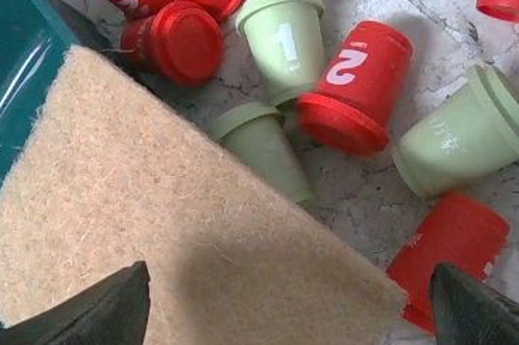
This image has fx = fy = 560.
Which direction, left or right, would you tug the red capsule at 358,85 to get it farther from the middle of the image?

right

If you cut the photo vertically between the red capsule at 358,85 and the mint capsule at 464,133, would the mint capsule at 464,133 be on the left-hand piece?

no

